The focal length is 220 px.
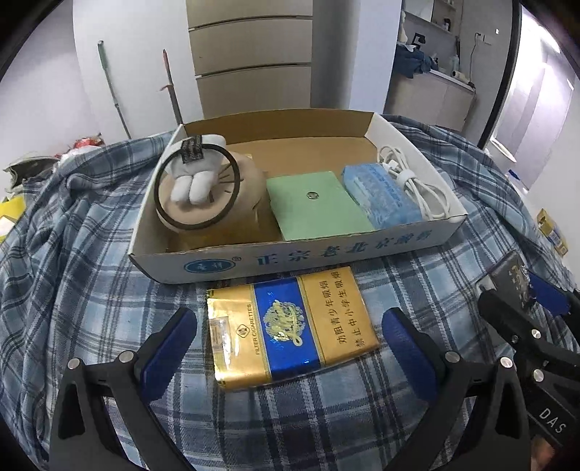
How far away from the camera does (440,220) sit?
12.8 cm

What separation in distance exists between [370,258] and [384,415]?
0.359ft

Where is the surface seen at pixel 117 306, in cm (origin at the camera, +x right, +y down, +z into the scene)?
(-13.1, 4.7, 12.7)

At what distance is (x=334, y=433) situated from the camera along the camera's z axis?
0.087 m

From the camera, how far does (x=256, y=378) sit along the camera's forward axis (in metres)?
0.090

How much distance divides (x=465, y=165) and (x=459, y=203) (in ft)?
0.470

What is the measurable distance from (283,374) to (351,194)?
151 mm

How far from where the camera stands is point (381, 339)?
12.1 cm

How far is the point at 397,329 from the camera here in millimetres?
89

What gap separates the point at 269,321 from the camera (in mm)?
108

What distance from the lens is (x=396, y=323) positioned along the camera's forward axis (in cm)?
9.0

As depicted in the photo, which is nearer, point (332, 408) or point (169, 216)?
point (332, 408)

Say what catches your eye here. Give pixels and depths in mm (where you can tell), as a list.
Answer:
- gold-and-blue cigarette pack (292,326): 107 mm
- blue plaid cloth (73,271)
- cardboard tray (290,259): 129 mm

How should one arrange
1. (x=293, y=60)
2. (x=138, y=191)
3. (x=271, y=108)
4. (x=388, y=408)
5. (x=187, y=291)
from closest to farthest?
(x=388, y=408), (x=187, y=291), (x=138, y=191), (x=293, y=60), (x=271, y=108)

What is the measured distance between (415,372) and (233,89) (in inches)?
42.56

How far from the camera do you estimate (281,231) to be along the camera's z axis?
0.511 feet

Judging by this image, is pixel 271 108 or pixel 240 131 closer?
pixel 240 131

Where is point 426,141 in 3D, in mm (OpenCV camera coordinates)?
(186, -140, 237)
